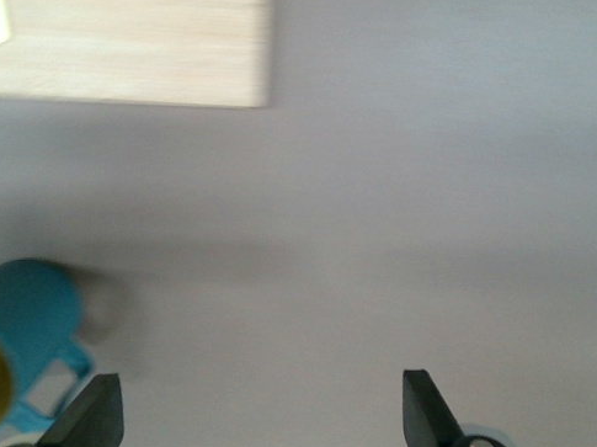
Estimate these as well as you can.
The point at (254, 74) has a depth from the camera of 30.8 centimeters.
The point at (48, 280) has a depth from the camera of 33.6 centimeters.
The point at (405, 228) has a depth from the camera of 35.0 centimeters.
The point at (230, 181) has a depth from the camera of 33.7 centimeters.
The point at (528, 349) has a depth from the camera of 37.9 centimeters.
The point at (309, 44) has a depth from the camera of 31.4 centimeters.
